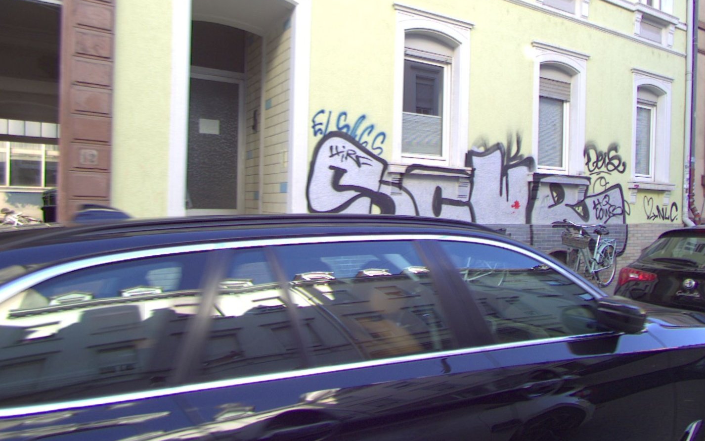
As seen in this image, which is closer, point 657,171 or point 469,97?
point 469,97

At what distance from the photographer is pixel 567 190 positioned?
8334 millimetres

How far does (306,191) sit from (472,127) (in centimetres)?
286

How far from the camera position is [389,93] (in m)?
6.49

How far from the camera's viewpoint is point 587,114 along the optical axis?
855cm

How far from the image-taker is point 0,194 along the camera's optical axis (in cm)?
1935

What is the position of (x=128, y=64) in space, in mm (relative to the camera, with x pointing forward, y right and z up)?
(4894, -2255, 1511)

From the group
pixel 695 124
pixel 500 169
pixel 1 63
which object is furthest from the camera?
pixel 695 124

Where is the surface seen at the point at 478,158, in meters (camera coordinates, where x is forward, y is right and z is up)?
(7.28, 1.90, 0.90)

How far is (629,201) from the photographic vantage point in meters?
9.29

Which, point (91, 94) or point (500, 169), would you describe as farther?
point (500, 169)

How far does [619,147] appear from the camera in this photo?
909cm

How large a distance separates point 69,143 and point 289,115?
2.30m

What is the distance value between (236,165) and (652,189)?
8109 mm

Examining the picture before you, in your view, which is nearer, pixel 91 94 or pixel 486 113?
pixel 91 94

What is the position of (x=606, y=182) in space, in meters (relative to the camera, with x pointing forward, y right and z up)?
(8.98, 4.74, 0.68)

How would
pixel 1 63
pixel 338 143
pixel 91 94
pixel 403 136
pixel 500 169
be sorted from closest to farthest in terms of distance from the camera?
1. pixel 91 94
2. pixel 338 143
3. pixel 403 136
4. pixel 500 169
5. pixel 1 63

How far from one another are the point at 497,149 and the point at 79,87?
219 inches

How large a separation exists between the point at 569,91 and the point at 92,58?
7.39 metres

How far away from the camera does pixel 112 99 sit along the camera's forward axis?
4.84 meters

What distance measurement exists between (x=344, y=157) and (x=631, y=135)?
6.44 m

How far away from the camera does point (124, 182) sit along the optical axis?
16.3 feet

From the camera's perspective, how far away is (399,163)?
255 inches
